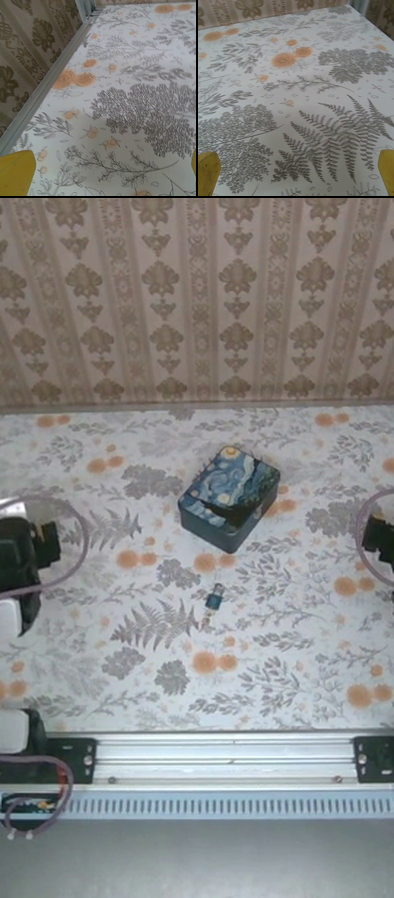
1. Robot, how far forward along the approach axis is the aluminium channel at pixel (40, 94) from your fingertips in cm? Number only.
18.8
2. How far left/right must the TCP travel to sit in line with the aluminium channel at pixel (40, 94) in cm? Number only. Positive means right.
-12.9
